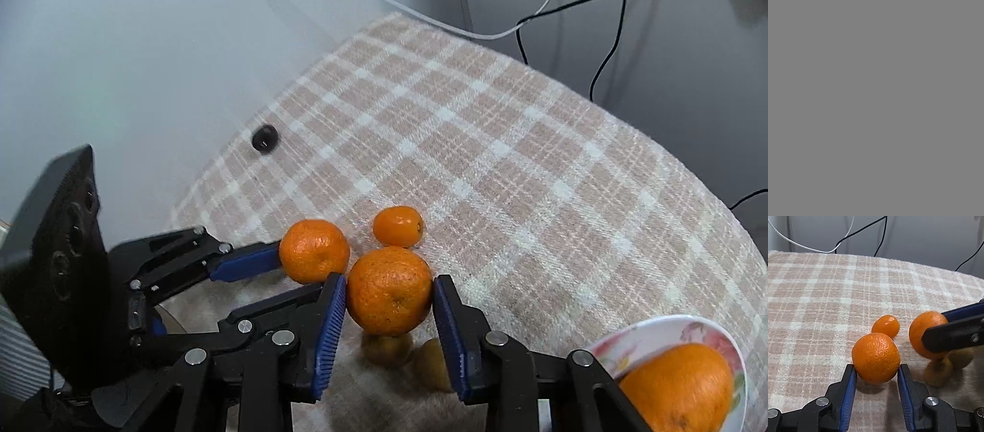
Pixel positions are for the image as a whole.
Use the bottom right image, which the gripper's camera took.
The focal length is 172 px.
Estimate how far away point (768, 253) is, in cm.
24.1
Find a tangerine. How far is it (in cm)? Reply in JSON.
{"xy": [876, 359], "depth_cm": 10.6}
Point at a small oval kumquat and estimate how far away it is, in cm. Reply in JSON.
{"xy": [886, 325], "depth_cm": 15.7}
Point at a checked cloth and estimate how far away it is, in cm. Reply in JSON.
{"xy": [814, 296], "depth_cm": 19.0}
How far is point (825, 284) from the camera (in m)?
0.208
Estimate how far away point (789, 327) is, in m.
0.156
